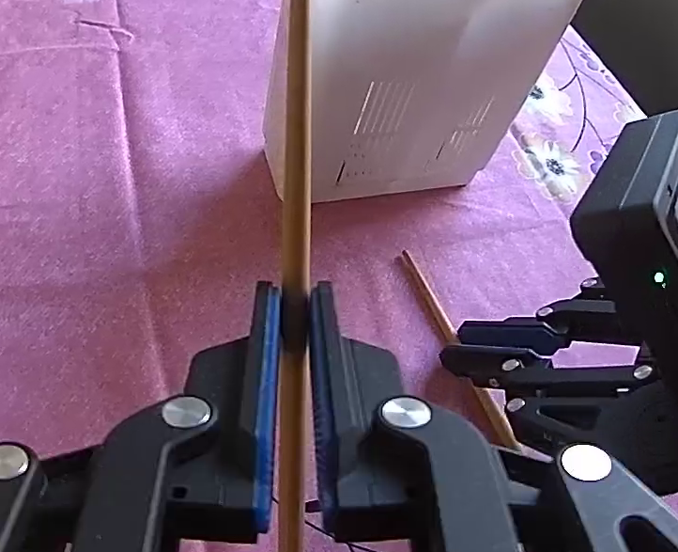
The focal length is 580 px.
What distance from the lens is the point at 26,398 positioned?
23.4 centimetres

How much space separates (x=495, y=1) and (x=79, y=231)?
23.6 centimetres

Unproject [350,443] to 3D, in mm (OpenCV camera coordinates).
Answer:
(2, 25, 84)

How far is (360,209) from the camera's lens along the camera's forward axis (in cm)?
33.4

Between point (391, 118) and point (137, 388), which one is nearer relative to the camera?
point (137, 388)

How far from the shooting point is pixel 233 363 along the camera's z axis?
0.326 ft

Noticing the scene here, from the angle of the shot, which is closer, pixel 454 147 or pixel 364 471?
pixel 364 471

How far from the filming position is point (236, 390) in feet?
0.30

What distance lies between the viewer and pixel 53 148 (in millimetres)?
305

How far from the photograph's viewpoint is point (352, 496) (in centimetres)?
7.6

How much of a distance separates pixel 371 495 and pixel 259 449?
0.69 inches

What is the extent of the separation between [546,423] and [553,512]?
0.15 metres

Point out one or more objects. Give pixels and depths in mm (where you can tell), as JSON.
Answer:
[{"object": "pink tablecloth", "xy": [71, 183], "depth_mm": 297}, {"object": "wooden chopstick", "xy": [294, 146]}, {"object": "white utensil holder", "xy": [423, 70], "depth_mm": 253}]

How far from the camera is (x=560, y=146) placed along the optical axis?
407 millimetres

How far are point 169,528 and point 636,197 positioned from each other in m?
0.14

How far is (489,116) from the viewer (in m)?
0.30

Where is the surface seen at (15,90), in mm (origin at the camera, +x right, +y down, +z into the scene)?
(-211, -114, 320)

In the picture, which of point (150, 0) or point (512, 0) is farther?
point (150, 0)
